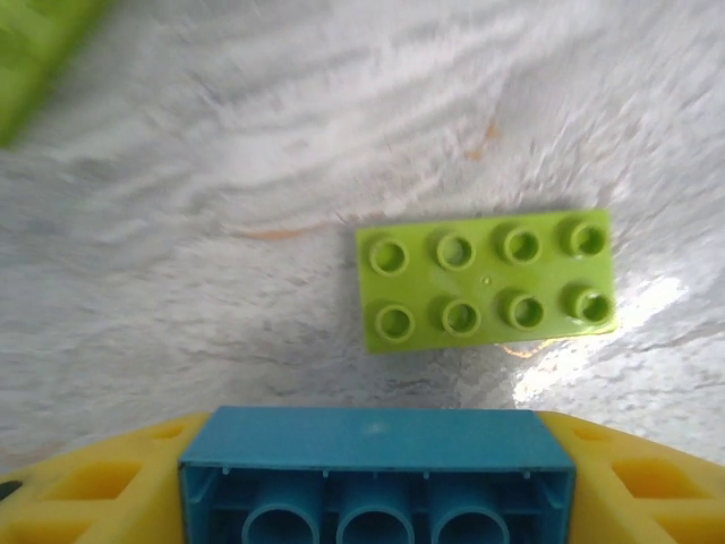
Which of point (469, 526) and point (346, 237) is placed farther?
point (346, 237)

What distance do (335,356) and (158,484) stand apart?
6.0 cm

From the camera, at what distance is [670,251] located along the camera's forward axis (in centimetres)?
12.0

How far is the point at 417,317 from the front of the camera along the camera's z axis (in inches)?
4.40

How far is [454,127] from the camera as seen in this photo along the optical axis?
119 mm

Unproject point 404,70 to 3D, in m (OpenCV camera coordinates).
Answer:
(0.010, -0.054, 0.118)

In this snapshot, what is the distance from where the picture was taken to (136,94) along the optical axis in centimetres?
11.9

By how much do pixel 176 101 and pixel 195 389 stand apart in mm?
78

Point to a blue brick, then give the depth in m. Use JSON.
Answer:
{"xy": [376, 477], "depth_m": 0.075}

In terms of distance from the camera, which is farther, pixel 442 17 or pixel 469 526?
pixel 442 17

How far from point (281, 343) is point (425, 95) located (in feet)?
0.253

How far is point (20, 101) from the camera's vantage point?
0.112 metres

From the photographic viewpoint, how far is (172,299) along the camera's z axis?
0.121m

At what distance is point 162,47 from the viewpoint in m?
0.118

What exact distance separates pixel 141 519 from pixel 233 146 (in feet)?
0.293

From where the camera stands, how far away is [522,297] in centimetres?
10.7

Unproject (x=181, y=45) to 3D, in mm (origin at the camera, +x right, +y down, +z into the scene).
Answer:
(-50, -61, 118)
